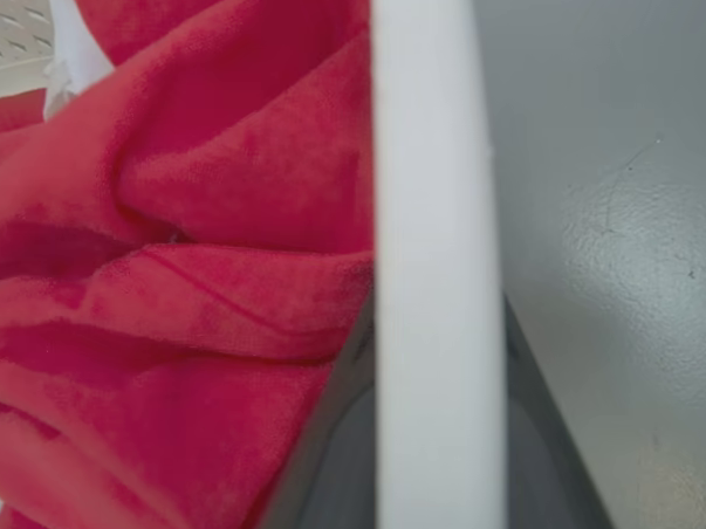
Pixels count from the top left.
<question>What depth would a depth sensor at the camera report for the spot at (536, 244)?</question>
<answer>around 7.1 in</answer>
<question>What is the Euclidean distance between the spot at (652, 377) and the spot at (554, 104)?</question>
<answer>around 3.6 in</answer>
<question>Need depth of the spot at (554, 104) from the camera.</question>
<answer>around 7.0 in</answer>
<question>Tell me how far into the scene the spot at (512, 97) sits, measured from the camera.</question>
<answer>around 7.1 in</answer>
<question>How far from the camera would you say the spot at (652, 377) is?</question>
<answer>around 6.8 in</answer>
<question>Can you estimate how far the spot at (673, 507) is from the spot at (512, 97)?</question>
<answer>around 5.5 in</answer>
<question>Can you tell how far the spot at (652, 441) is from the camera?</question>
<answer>around 6.8 in</answer>
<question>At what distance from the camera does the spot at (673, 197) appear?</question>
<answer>around 6.6 in</answer>
